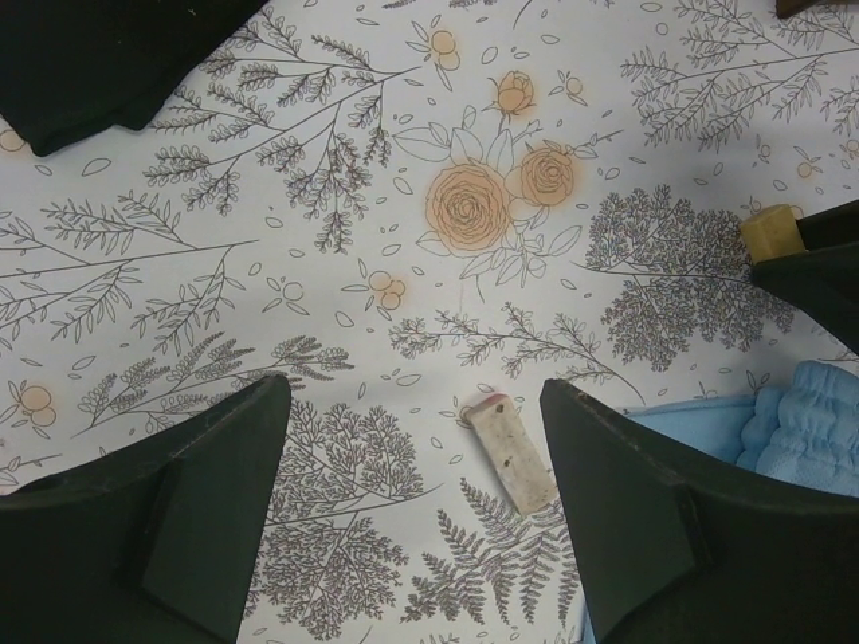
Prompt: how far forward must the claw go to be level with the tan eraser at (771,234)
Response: approx. 4.6 in

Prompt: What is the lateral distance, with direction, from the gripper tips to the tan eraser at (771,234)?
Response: right 6.8 in

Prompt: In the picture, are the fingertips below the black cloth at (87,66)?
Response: yes

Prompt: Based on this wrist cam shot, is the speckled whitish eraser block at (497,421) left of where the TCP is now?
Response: no

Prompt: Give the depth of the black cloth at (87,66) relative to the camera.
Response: approx. 7.4 in

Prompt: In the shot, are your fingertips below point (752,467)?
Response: no

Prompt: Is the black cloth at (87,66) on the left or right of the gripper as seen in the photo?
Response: left

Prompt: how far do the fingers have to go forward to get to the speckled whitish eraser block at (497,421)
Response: approx. 1.4 in

